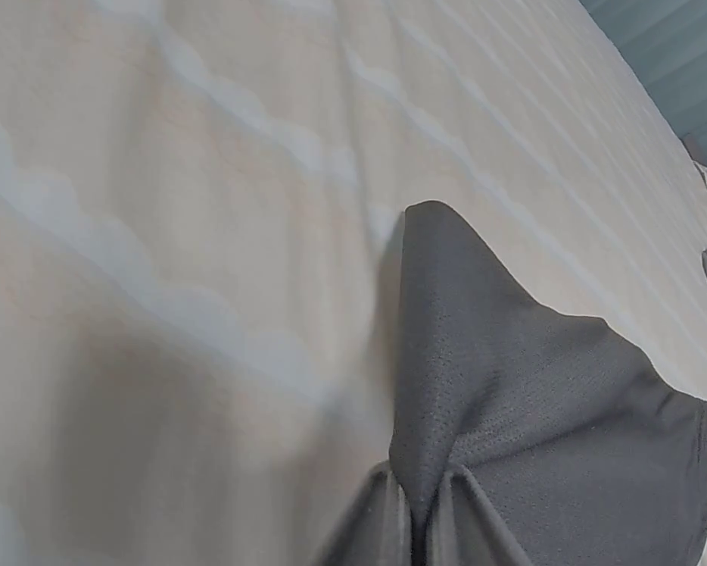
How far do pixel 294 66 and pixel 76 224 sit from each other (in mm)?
111

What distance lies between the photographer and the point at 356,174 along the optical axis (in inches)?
6.33

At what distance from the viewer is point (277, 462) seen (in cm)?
10.8

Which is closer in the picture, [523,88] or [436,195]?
[436,195]

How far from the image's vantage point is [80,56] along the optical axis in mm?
110

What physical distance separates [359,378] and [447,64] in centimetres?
21.7

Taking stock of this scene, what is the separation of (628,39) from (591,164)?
136.4cm

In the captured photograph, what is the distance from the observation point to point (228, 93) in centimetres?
14.1

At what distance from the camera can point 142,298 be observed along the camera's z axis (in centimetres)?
10.6

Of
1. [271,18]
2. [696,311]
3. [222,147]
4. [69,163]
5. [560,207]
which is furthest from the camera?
[696,311]

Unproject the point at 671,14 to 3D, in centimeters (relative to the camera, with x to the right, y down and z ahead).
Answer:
(113.2, -98.9, 95.2)

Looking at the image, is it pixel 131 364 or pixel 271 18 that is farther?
pixel 271 18

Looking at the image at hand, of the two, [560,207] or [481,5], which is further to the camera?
[481,5]

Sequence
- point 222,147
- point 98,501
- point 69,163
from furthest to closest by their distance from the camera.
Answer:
point 222,147, point 69,163, point 98,501

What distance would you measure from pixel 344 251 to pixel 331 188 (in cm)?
2.7

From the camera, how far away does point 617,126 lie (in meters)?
0.473

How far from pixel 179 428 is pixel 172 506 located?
20 mm

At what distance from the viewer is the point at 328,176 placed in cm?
15.4

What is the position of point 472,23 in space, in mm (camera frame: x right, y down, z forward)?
(98, -227, 292)

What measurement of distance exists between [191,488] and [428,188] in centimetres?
15.6

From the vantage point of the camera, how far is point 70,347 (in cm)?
9.0

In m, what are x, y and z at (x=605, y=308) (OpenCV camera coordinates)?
(0.183, 0.021, 0.252)

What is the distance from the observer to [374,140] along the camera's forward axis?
0.175m
